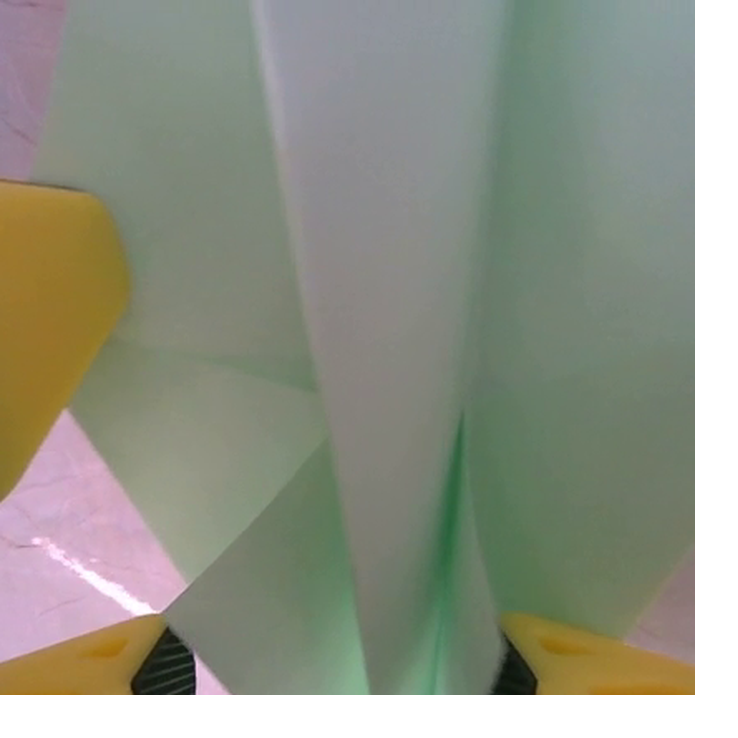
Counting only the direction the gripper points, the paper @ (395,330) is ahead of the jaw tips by 1.2 cm.
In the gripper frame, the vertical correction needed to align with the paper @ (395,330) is 4.3 cm up.
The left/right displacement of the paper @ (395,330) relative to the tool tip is 0.8 cm right.
